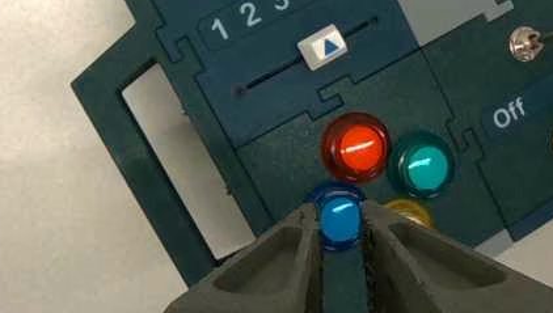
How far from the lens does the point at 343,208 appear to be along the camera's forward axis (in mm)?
256

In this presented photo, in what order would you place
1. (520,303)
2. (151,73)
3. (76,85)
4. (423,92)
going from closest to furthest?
(520,303) → (76,85) → (423,92) → (151,73)

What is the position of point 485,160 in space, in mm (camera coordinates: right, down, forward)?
(104, 2, 276)

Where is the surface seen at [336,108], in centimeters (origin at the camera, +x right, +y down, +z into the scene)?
(2.8, -2.3, 26.1)

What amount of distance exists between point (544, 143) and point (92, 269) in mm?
258

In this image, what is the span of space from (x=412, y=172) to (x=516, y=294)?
196mm

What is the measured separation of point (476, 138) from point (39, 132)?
0.777 ft

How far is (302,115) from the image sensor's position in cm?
25.9

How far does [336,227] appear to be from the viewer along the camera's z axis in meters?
0.257

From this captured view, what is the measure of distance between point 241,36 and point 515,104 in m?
0.140

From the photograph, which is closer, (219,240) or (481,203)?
(481,203)

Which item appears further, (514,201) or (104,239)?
(104,239)

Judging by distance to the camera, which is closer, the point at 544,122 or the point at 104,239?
the point at 544,122

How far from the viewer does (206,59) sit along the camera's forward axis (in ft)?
0.818

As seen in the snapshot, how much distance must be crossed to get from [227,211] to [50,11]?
0.153m

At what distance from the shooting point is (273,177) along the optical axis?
260 millimetres

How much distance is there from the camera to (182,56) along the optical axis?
0.811ft

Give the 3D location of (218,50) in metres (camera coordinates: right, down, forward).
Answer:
(-0.025, -0.047, 0.250)

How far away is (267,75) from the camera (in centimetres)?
25.5

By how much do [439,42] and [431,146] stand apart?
5.0cm

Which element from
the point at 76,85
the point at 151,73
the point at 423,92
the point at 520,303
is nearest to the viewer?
the point at 520,303

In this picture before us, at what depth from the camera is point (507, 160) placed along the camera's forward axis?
0.914ft

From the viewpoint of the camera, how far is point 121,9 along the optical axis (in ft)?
1.068
